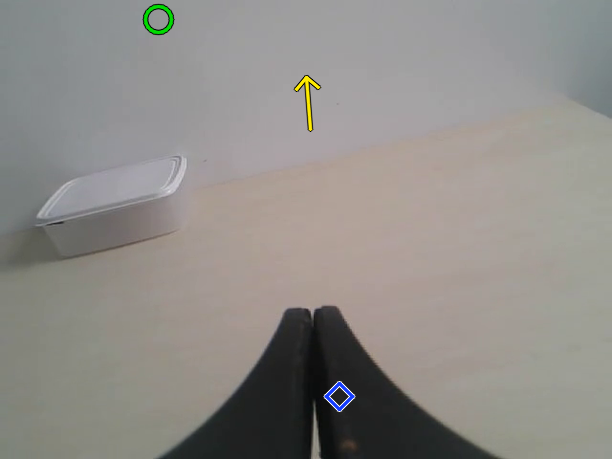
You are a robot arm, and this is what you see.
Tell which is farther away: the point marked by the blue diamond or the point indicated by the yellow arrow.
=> point indicated by the yellow arrow
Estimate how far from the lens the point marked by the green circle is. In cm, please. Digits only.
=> 59.7
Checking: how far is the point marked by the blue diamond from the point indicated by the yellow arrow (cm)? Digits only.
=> 60.5
